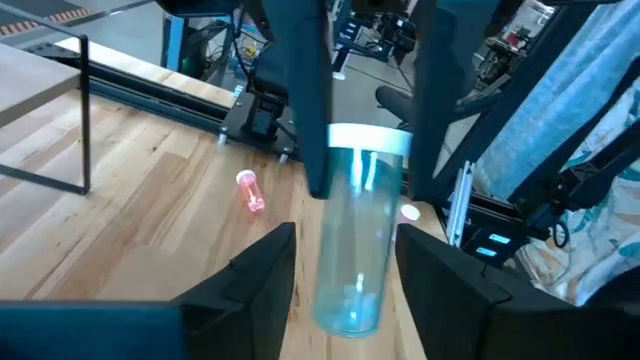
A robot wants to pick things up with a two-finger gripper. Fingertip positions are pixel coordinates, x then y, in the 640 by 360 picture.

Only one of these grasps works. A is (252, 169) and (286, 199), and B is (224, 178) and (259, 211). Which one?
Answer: B

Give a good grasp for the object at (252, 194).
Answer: [[221, 197], [268, 191]]

